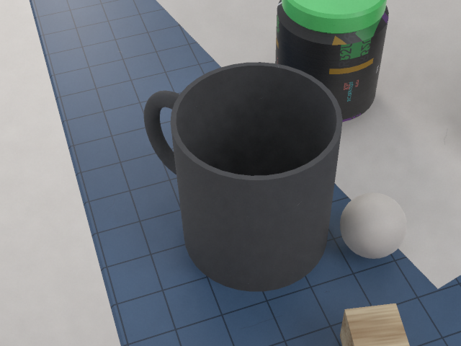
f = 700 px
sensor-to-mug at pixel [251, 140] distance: 44.8 cm
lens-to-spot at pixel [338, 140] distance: 36.3 cm
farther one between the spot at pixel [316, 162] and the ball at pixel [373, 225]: The ball at pixel [373, 225]
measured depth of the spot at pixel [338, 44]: 45.3 cm
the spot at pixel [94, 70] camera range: 56.1 cm
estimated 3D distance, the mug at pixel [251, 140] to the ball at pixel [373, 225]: 9.7 cm
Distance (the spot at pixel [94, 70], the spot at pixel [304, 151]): 21.1 cm
